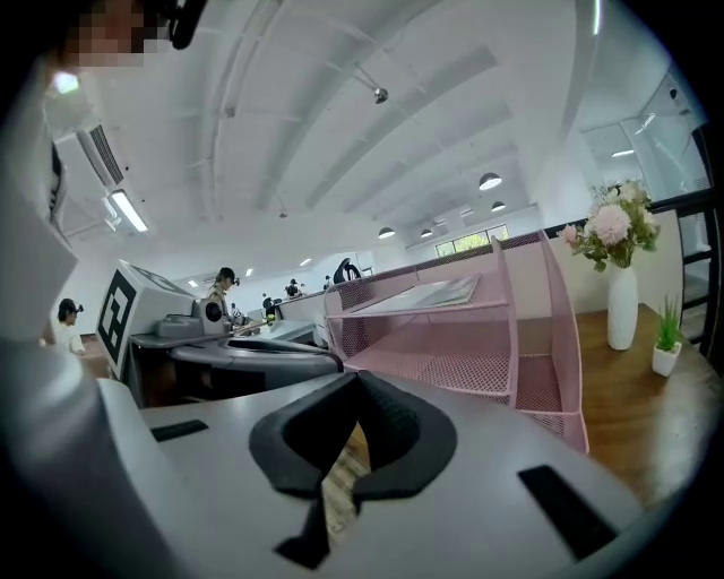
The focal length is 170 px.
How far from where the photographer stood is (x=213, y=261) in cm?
345.2

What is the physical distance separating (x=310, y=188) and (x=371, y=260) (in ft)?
10.225

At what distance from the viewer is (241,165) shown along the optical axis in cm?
241.5

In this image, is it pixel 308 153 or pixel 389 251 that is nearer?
pixel 308 153

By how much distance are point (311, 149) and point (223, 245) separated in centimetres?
309.4

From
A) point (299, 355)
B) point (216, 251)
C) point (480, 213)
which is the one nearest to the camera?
point (299, 355)

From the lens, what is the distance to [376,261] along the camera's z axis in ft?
20.090

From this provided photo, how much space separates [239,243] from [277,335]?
3616 millimetres

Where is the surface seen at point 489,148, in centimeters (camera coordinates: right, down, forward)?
(312.2, -332.1, 282.6)

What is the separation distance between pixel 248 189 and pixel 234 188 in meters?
0.321

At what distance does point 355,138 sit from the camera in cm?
270.3

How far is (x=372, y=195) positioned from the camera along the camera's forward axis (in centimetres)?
470.6

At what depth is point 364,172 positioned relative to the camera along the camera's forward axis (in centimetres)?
375.6

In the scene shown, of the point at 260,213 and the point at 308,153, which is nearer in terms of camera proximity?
the point at 308,153

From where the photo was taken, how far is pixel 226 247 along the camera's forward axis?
3617mm

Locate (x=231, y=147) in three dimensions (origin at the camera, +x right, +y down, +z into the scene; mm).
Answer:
(-2004, -2177, 1835)

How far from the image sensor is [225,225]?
3540 millimetres
